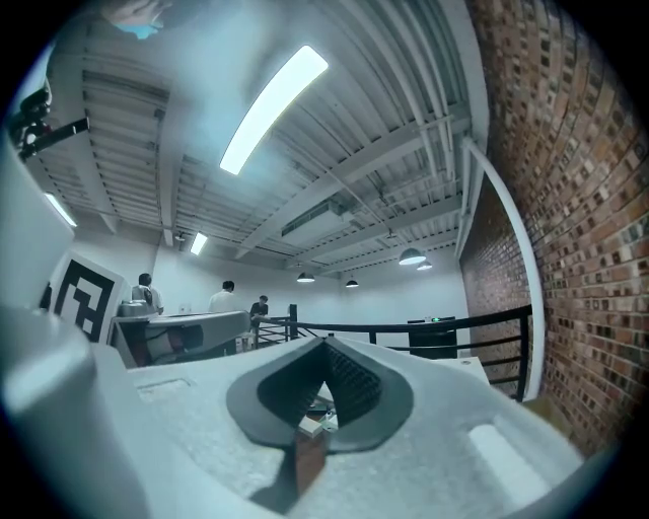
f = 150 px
deeper of the spot at <433, 156> and the spot at <290, 176>: spot at <290, 176>
the spot at <193, 251> z distance from camera (cm): 288
farther target (the spot at <205, 201>, the spot at <187, 273>): spot at <187, 273>
depth reading for the spot at <251, 293> (cm): 462
Euclidean the spot at <187, 273>–the spot at <205, 201> (cm): 235
sensor-to-spot at <438, 343> distance (cm): 481
the spot at <433, 156> distance from the spot at <290, 176> (cm): 186
line length the spot at <438, 343> to the spot at <193, 251> (cm): 832
